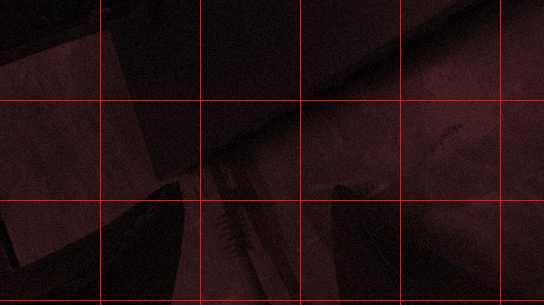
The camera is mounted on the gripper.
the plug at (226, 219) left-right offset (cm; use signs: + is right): -1.0
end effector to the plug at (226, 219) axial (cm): 0.6
